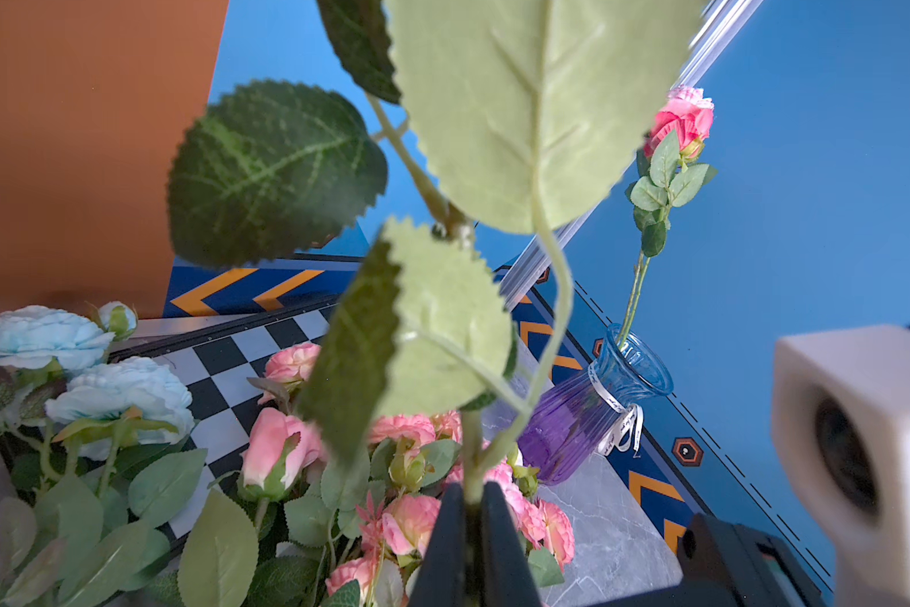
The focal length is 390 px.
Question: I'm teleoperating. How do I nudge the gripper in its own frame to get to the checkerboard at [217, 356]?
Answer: 9.8 inches to the left, then 5.5 inches down, then 9.5 inches forward

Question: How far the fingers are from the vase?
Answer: 17.1 inches

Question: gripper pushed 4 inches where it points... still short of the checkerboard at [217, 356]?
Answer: yes

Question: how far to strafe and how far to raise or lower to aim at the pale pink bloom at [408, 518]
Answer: 1.9 inches to the left, then 6.8 inches down

